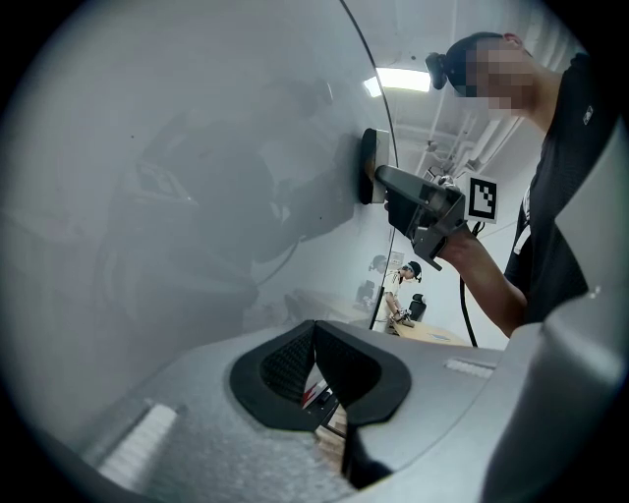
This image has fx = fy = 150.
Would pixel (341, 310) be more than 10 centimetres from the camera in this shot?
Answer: yes
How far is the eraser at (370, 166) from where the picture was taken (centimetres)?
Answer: about 18.6 centimetres
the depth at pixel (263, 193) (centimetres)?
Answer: about 9.7 centimetres
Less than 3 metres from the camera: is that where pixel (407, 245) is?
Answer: no
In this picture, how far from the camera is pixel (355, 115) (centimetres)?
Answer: about 18.4 centimetres
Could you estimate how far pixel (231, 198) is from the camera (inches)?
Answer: about 3.1 inches
